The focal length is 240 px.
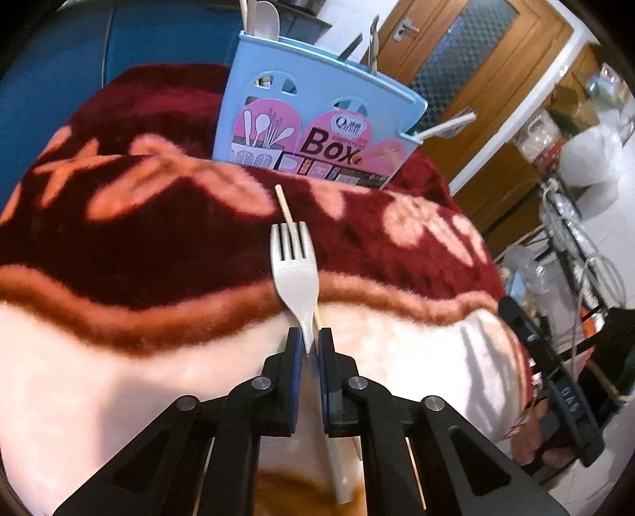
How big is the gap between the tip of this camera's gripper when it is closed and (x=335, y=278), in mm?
44

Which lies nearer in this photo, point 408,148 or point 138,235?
point 138,235

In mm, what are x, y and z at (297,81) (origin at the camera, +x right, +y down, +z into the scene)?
(-10, -130, 131)

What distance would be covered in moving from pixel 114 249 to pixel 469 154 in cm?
162.8

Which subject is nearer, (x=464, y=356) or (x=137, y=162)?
(x=137, y=162)

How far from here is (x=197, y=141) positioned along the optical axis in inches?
7.78

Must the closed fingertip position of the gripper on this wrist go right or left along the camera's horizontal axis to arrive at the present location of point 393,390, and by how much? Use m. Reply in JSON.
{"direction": "right", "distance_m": 0.051}

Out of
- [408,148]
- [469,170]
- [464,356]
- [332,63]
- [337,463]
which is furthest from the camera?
[469,170]

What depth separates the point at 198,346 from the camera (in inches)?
4.20

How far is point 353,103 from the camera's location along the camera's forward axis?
0.151 metres

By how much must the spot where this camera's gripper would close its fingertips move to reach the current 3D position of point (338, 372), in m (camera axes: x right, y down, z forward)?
(0.010, 0.002, -0.045)

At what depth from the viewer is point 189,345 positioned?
0.105 metres

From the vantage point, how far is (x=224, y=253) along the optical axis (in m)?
0.137

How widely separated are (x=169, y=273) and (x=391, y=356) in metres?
0.141

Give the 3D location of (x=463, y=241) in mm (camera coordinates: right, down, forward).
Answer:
(194, -39, 271)

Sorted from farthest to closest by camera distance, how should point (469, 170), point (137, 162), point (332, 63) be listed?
point (469, 170) → point (137, 162) → point (332, 63)

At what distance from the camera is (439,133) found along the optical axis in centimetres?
19.4

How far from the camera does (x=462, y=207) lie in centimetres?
111.4

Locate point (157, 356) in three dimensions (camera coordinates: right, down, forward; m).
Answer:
(-0.074, 0.041, 0.095)

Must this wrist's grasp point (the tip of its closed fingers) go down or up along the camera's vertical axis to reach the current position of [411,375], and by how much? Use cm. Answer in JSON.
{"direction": "down", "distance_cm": 3.4}

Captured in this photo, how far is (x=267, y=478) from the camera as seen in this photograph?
84 millimetres

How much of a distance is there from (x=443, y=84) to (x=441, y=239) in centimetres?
133.9

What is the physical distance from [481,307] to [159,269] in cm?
28.8

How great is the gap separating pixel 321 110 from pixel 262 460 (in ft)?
0.726

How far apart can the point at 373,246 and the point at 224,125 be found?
0.153 metres

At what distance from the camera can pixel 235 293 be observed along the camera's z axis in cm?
12.8
